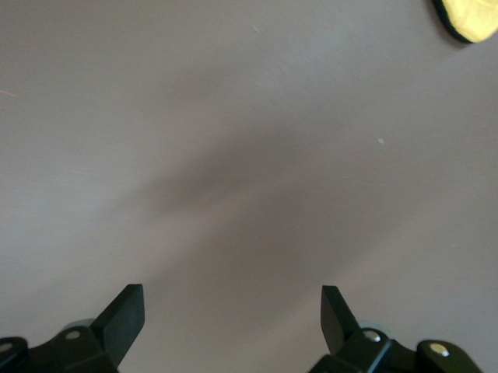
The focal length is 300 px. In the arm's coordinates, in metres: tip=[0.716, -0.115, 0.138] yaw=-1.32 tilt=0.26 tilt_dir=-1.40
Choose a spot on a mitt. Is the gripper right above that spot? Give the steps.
Mitt: at (468, 19)
Going straight down, the gripper lands at: (204, 239)
Offset right in the image ≈ 0.293 m
Offset up in the image ≈ 0.223 m
Image right, in the arm's axes = (cos(yaw), sin(yaw)) = (cos(-1.32), sin(-1.32)) = (0.248, -0.969)
Image up, in the arm's axes = (-sin(yaw), cos(yaw)) = (0.969, 0.248)
Move = offset right × image right + offset up × image up = 0.293 × (0.248, -0.969) + 0.223 × (0.969, 0.248) = (0.289, -0.229) m
Target = tip + move = (0.716, -0.115) + (0.289, -0.229) = (1.005, -0.344) m
Length of the move = √(0.289² + (-0.229)²) = 0.369 m
Lined up (within 0.02 m)? 0.369 ≥ 0.02, so no
